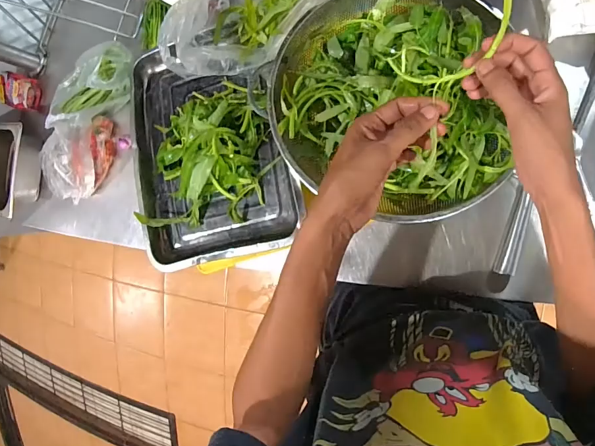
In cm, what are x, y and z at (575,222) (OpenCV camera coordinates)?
(21.4, -0.2, 26.1)

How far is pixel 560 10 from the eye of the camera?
0.42 meters

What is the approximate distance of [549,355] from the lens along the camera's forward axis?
363 mm

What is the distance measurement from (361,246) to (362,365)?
0.19 metres

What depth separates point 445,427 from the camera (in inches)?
10.09

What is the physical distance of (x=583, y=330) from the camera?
0.909ft

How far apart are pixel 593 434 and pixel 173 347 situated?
1640 mm

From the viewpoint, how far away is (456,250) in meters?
0.51

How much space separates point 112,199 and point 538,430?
701mm

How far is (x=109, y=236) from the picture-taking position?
69.4 cm

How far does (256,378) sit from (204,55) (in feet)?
1.30

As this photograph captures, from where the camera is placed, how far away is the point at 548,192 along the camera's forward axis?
26.8 cm

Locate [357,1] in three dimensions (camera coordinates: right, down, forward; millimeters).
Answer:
(68, -312, 507)

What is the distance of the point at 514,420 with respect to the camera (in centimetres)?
24.6

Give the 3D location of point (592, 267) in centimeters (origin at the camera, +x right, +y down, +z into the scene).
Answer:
(23.7, 3.6, 26.5)

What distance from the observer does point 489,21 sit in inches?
16.14

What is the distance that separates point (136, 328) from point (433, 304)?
5.153 feet
